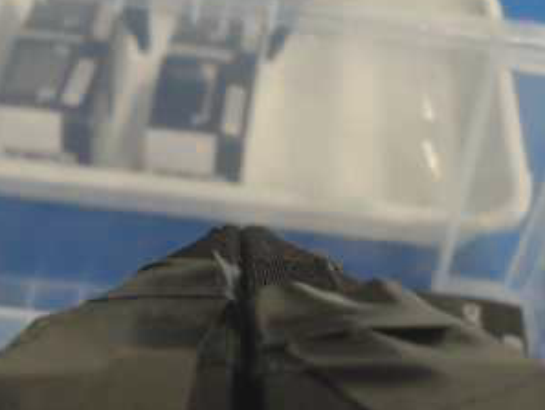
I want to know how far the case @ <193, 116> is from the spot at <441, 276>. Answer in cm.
approx 14.2 cm
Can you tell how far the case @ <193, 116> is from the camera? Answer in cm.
54.0 cm, roughly.
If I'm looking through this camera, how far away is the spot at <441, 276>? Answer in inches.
It's about 22.2 in away.
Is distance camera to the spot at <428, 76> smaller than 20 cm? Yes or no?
no
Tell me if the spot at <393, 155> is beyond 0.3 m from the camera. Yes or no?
yes
